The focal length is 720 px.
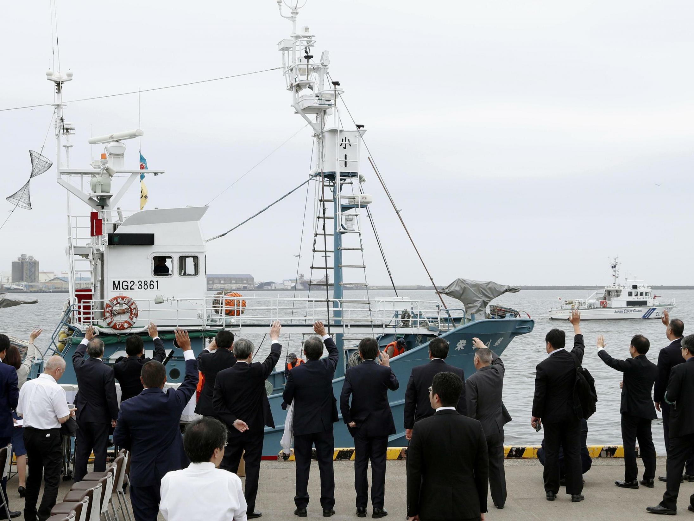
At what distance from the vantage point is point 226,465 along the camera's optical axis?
6.91m

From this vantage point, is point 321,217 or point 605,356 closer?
point 605,356

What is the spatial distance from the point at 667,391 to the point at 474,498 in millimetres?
3189

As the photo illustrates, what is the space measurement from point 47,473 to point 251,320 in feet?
31.8

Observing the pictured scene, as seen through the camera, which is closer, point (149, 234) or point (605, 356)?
point (605, 356)

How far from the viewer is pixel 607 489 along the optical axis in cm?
789

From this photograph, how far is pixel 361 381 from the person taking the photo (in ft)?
23.0

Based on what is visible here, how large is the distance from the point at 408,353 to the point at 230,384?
6970 millimetres

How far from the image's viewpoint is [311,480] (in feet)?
27.8

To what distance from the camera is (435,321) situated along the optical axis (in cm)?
2002

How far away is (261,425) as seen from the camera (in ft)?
22.7

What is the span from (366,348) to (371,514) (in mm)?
1705

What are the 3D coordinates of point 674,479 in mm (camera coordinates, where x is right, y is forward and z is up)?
(3152, 6875, -2108)

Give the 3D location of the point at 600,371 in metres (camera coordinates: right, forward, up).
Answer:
(12.14, 34.28, -5.30)

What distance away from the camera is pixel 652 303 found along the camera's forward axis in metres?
75.6

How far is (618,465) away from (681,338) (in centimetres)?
213

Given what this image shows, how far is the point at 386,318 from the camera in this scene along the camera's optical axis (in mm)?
14375

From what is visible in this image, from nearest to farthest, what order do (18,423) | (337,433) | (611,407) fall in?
(18,423) < (337,433) < (611,407)

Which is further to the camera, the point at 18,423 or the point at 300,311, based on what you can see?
the point at 300,311

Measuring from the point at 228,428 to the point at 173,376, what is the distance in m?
7.29

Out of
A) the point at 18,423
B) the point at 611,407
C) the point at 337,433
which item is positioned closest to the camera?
the point at 18,423

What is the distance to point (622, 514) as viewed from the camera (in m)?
7.02

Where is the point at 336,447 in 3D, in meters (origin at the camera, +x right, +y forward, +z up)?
(-0.20, 13.55, -3.54)
